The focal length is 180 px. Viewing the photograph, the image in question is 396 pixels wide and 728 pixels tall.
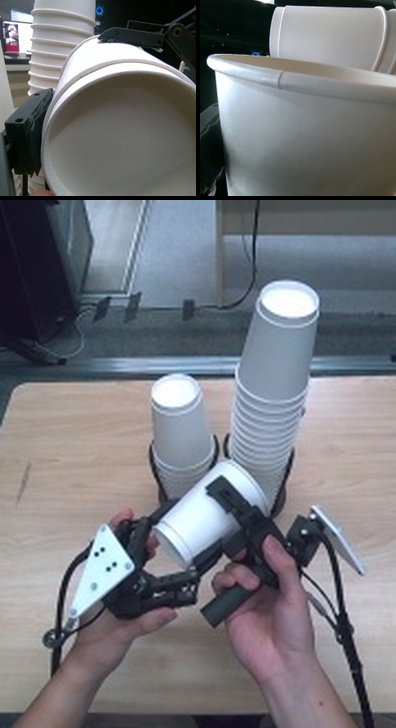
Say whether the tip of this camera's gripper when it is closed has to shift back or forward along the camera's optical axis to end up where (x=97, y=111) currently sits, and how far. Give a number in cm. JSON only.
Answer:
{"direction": "back", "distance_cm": 4.2}

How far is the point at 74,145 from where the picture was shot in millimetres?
75

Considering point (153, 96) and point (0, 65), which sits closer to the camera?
point (153, 96)

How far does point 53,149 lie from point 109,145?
24 mm

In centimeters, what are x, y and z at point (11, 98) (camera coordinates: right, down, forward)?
(-9.7, 0.0, 19.7)

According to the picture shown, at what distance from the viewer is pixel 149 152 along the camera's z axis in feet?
0.25

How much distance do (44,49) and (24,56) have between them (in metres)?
1.69

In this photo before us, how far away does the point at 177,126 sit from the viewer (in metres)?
0.07

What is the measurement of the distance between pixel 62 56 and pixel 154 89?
6.54 inches

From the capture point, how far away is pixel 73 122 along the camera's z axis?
73mm

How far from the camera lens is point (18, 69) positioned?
1573 millimetres

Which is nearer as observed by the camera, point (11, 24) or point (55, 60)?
point (55, 60)

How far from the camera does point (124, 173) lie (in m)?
0.08

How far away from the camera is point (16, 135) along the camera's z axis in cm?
7.1

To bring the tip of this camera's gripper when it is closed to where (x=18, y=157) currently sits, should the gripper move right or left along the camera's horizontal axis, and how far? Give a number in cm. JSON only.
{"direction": "left", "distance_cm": 4.3}

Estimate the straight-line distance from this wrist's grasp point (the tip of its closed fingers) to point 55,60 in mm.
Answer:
133

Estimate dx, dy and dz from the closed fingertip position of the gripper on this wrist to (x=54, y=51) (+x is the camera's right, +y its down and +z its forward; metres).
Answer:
(-0.063, -0.064, 0.102)

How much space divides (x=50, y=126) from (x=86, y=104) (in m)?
0.02

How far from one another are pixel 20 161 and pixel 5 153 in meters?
0.01

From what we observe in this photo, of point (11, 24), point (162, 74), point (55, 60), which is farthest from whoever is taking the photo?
point (11, 24)

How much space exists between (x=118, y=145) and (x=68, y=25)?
17.7 cm

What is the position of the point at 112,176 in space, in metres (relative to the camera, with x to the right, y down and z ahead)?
(0.006, 0.035, 0.080)

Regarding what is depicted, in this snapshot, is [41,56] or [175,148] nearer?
[175,148]

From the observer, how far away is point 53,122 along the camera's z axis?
7.3 cm

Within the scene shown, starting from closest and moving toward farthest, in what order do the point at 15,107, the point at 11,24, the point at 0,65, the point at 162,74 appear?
the point at 162,74 < the point at 0,65 < the point at 15,107 < the point at 11,24

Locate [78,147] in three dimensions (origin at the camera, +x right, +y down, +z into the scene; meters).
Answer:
(-0.008, 0.021, 0.076)

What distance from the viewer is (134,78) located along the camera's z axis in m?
0.07
